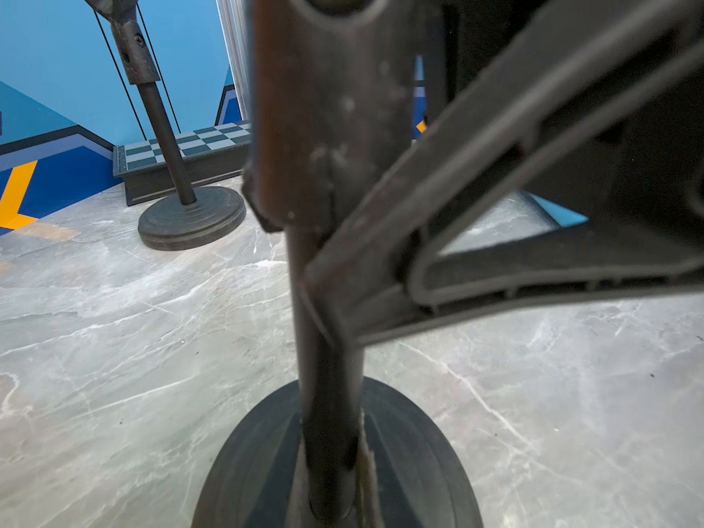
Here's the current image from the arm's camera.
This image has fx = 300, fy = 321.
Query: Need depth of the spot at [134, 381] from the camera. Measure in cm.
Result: 17.5 centimetres.
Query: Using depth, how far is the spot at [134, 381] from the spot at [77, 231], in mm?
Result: 255 millimetres.
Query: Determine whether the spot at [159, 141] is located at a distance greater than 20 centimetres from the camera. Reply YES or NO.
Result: YES.
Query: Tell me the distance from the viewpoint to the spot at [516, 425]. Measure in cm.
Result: 15.5 centimetres.
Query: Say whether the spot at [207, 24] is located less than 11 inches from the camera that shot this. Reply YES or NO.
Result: NO.
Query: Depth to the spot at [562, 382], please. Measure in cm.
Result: 17.2 centimetres.
